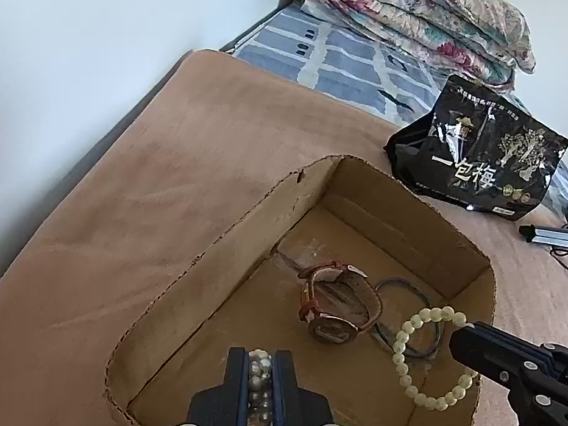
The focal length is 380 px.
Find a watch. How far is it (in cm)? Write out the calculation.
Position in the image: (334, 330)
Edge pixels: (313, 265), (356, 335)
Size in the image = √((356 - 313)² + (335 - 265)²) = 82 px
True size ≈ 5.6 cm
Depth = focal length × true size / size in the image = 380 × 5.6 / 82 = 26.0 cm
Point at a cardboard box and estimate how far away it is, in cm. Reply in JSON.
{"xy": [341, 209], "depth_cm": 32.7}
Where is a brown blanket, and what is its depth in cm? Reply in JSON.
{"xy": [19, 398], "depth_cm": 17.7}
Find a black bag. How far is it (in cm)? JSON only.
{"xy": [476, 151], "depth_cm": 37.3}
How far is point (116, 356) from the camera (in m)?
0.152
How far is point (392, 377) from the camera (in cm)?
24.6
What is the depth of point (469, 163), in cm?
38.2
